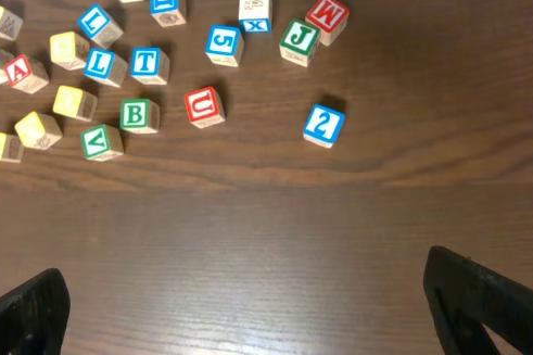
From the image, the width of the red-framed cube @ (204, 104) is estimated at 3 cm.
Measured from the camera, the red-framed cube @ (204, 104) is 34 cm away.
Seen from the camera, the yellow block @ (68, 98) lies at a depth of 38 cm.
